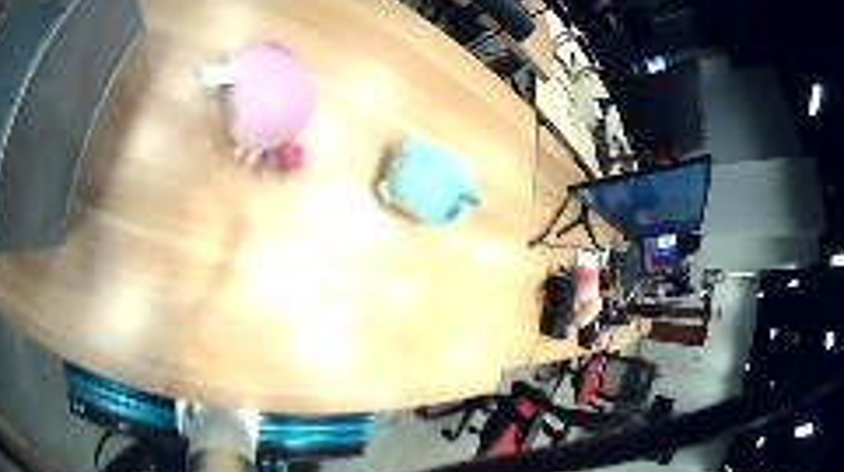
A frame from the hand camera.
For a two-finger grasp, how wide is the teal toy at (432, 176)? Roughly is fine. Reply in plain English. Best guess: 15 cm.
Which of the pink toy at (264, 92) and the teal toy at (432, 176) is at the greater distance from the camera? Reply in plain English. The teal toy is the more distant one.
